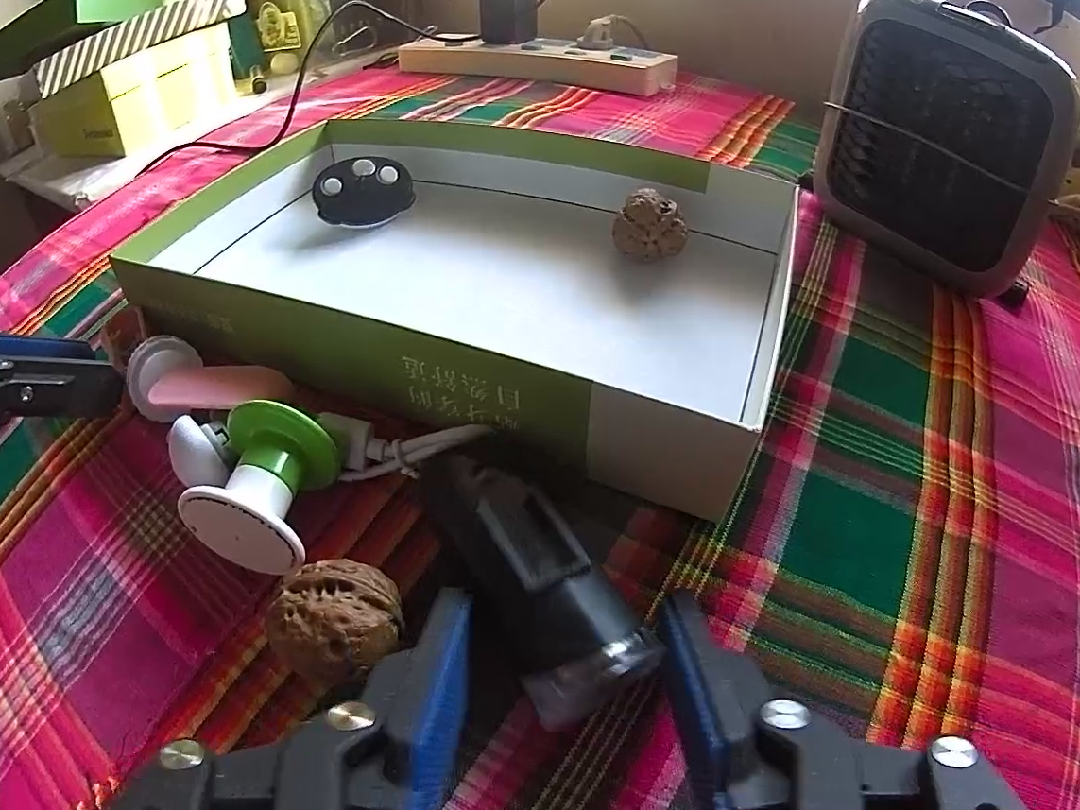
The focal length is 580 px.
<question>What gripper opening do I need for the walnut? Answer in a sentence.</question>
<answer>The real-world width of the walnut is close to 2.7 centimeters.</answer>
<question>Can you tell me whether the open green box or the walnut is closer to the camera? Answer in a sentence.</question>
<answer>Between the open green box and the walnut, the one more in the foreground is the open green box.</answer>
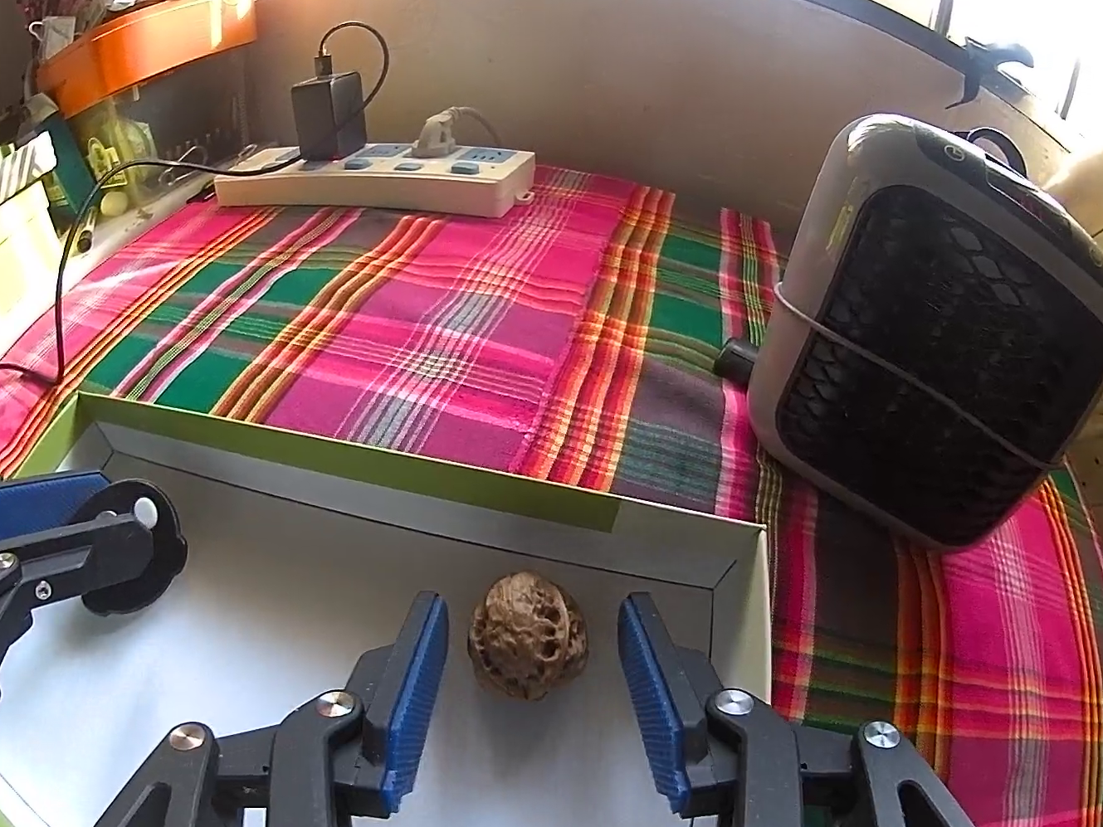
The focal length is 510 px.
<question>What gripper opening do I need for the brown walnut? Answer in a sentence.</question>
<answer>The real-world width of the brown walnut is close to 2.8 centimeters.</answer>
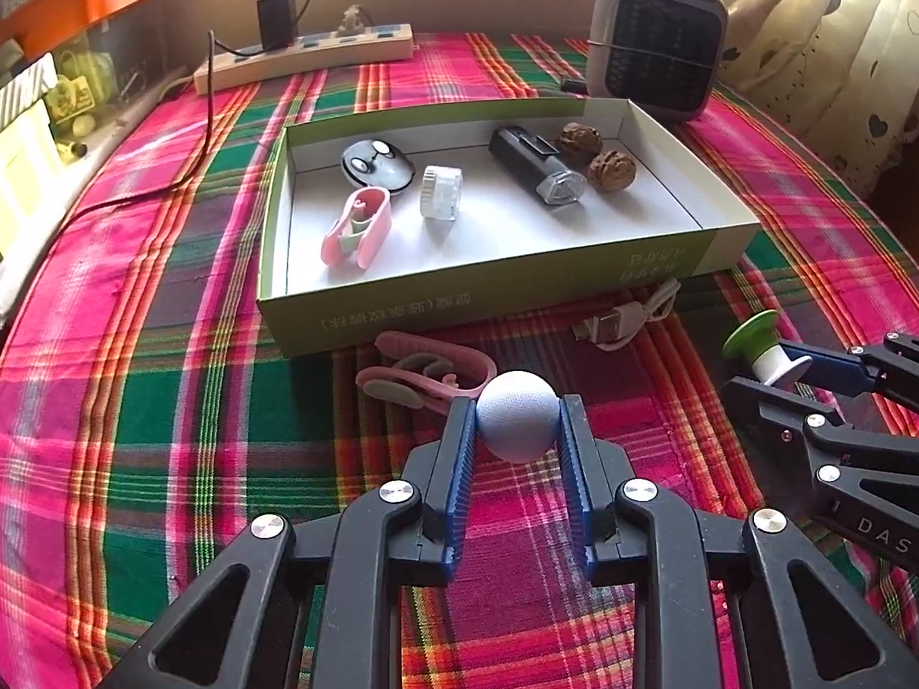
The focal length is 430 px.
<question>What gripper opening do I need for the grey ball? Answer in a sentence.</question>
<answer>The real-world width of the grey ball is close to 2.2 centimeters.</answer>
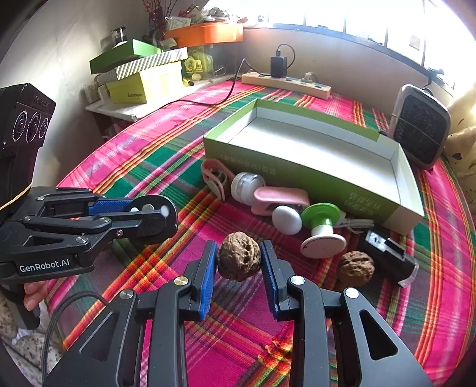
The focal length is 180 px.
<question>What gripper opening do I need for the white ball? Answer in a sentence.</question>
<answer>The real-world width of the white ball is close to 2.6 centimeters.</answer>
